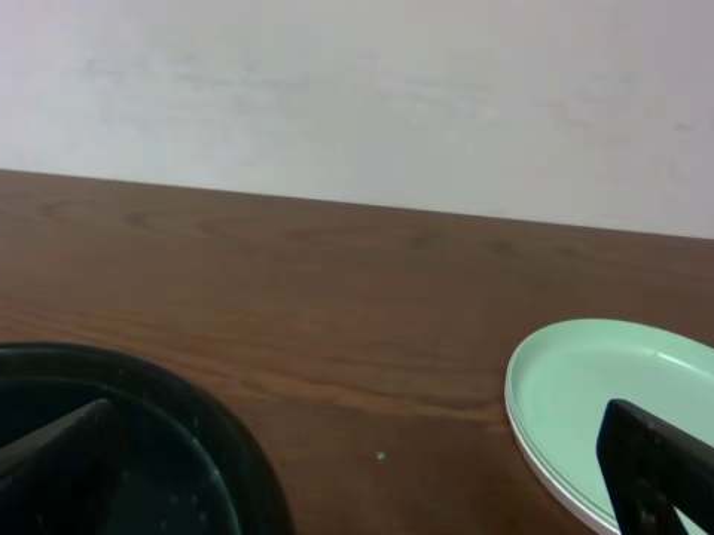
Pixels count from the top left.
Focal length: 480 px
Input: For the spot at (505,183) and the spot at (586,323), whose distance to the camera is larger?
Output: The spot at (505,183) is the more distant one.
Input: From this vantage point, how far off is the spot at (409,67) (m)?
Output: It's 0.531 m away.
Input: depth of the spot at (649,352) relative to the spot at (272,449), how much more
Report lengths in m.
Output: About 0.071 m further away.
Input: Is the spot at (100,33) more in the foreground than the spot at (369,381)? Reply YES or NO.
Output: NO
